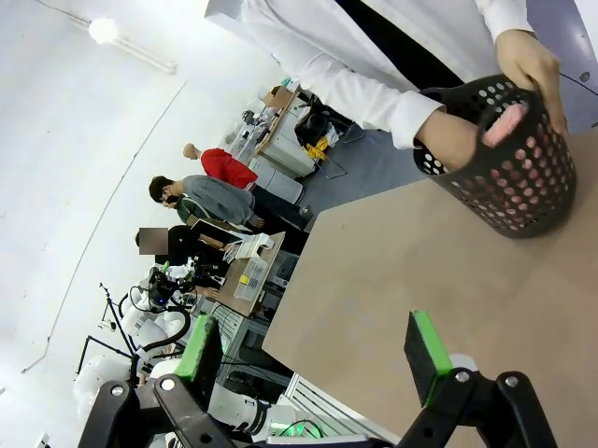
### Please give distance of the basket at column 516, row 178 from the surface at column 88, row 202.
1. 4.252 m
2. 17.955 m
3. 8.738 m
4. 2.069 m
1. 4.252 m

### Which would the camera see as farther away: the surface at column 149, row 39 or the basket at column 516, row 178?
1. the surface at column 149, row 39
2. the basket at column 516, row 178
1. the surface at column 149, row 39

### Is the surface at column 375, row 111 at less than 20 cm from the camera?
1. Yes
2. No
2. No

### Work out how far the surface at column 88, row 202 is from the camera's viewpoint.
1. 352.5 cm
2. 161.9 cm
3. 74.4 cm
1. 352.5 cm

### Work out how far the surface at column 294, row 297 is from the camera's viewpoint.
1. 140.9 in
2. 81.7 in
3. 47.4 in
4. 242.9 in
3. 47.4 in

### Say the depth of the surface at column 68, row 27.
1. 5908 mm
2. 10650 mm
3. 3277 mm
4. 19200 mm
3. 3277 mm

